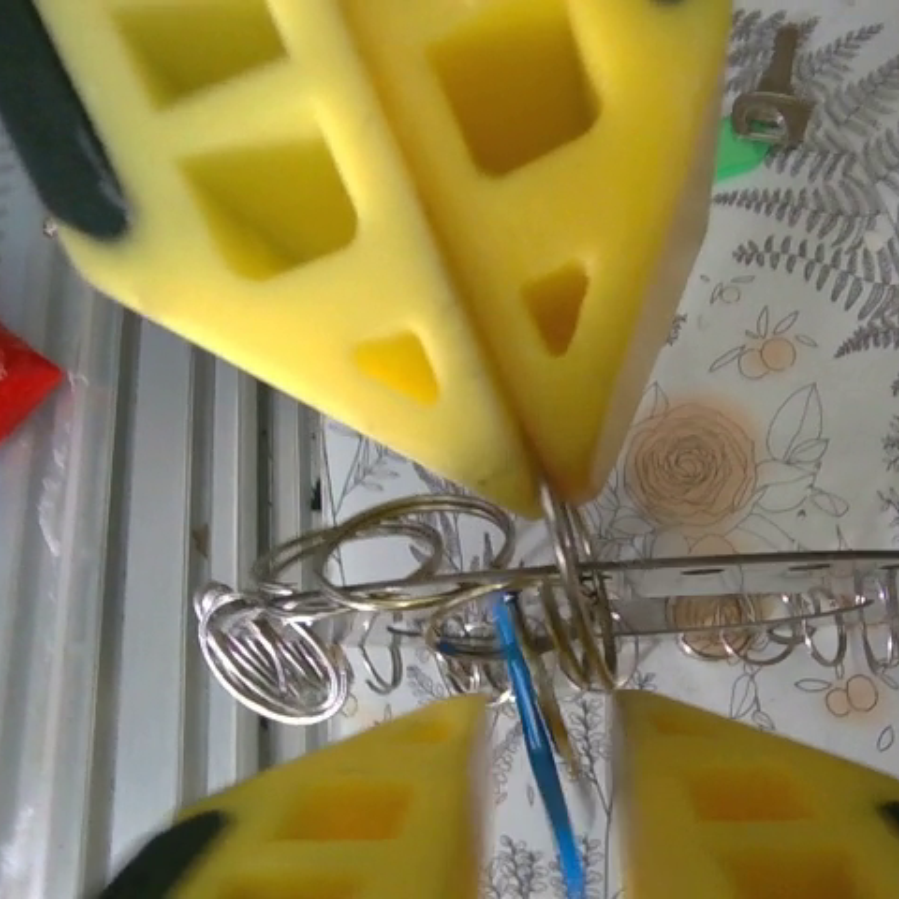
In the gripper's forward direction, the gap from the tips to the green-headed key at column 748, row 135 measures 19.3 centimetres.
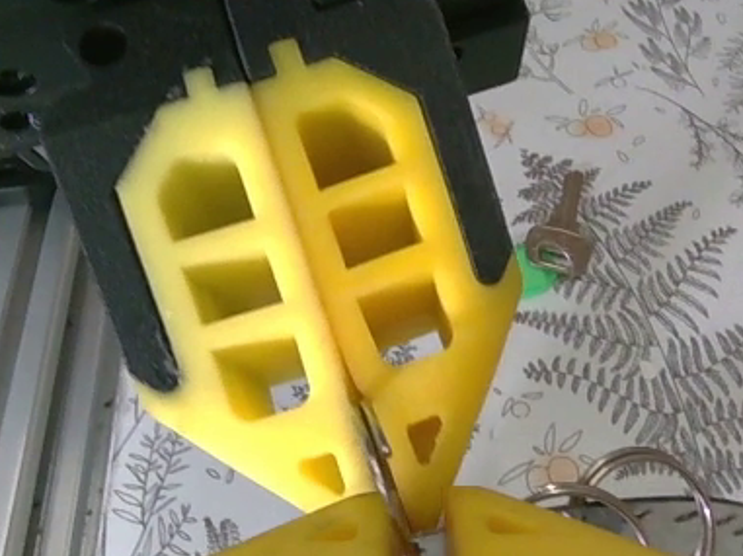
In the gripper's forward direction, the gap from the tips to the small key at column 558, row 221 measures 20.3 centimetres.
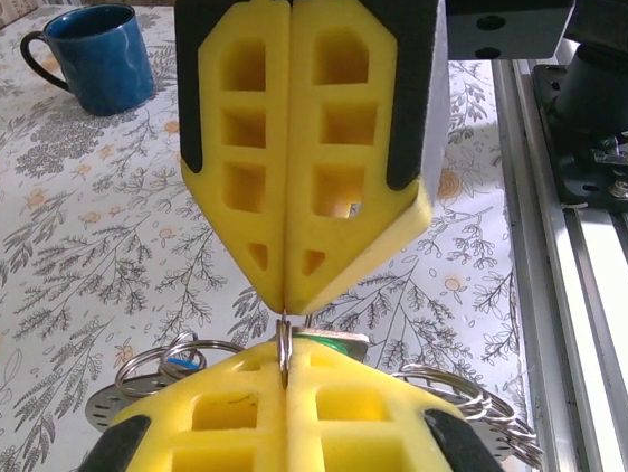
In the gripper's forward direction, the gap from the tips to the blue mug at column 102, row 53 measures 35.4 centimetres.
